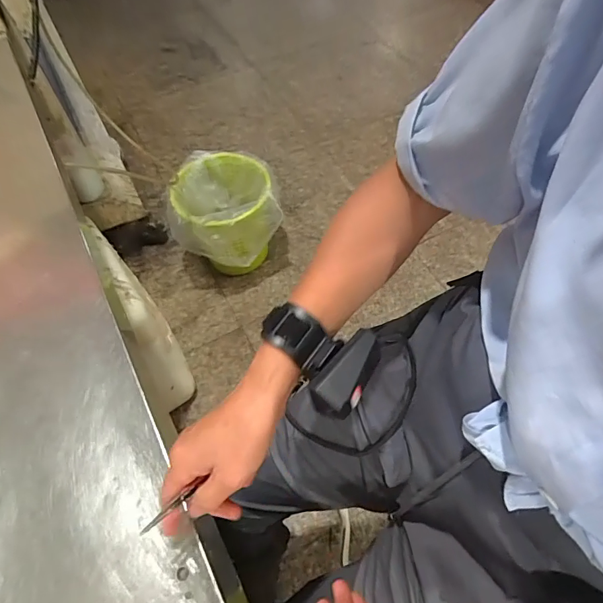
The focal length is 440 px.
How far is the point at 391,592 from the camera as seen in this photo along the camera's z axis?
0.396 metres

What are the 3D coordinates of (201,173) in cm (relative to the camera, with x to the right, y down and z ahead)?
(-26.5, -34.1, 121.0)

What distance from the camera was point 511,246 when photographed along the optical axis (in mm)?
348

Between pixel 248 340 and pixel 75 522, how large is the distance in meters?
0.831

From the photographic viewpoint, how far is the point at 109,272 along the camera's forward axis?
0.857 m

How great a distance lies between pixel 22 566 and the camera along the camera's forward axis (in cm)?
36.9

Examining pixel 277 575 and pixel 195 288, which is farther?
pixel 195 288

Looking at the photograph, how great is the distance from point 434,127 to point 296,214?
1.141m

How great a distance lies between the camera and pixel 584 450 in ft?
0.683

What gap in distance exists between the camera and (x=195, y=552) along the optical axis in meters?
0.366

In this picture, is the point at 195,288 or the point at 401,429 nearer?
the point at 401,429

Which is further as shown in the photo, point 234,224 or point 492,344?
point 234,224

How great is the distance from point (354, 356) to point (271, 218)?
0.882 m

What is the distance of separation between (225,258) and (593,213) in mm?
1064

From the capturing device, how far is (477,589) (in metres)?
0.346

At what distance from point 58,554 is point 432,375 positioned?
357mm

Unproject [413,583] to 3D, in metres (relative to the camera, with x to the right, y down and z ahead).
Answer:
(0.100, 0.253, 0.379)

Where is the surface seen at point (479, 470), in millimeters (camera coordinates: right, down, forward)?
(130, 124, 312)

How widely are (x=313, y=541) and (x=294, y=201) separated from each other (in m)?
1.004

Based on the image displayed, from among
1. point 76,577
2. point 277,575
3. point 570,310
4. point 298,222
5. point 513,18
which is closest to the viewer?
point 570,310

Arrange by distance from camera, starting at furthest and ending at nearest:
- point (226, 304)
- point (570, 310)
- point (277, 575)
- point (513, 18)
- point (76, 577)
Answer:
point (226, 304)
point (277, 575)
point (76, 577)
point (513, 18)
point (570, 310)

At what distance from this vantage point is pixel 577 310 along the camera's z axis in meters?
0.209

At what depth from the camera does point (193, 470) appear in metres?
0.322
